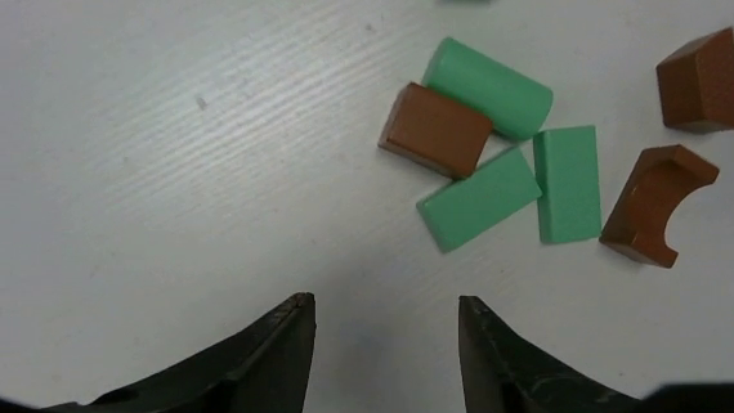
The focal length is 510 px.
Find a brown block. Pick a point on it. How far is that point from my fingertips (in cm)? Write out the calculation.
Where the fingertips would meet: at (384, 306), depth ≈ 14.9 cm
Brown block: at (435, 129), depth ≈ 23.3 cm
Ahead = object depth − fingertip depth = 23.3 − 14.9 = 8.4 cm
Right of the fingertips ≈ 2.1 cm
Down from the fingertips ≈ -7.2 cm
Total distance = √(ahead² + right² + down²) = √(8.4² + 2.1² + (-7.2)²) = 11.3 cm
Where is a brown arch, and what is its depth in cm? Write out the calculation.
Position in the image: (657, 203)
Edge pixels: (632, 257), (687, 149)
Apparent size = √((687 − 632)² + (257 − 149)²) = 121 px
Actual size ≈ 6.2 cm
Depth = focal length × actual size ÷ apparent size = 510 × 6.2 ÷ 121 = 26.1 cm
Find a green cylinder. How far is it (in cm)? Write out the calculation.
Position in the image: (489, 88)
Edge pixels: (477, 110), (501, 63)
Apparent size = √((501 − 477)² + (110 − 63)²) = 53 px
Actual size ≈ 2.5 cm
Depth = focal length × actual size ÷ apparent size = 510 × 2.5 ÷ 53 = 24.1 cm
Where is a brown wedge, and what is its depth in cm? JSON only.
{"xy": [699, 80], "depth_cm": 25.6}
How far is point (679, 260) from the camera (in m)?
0.300
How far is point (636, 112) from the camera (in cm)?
28.4
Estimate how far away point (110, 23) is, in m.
0.228
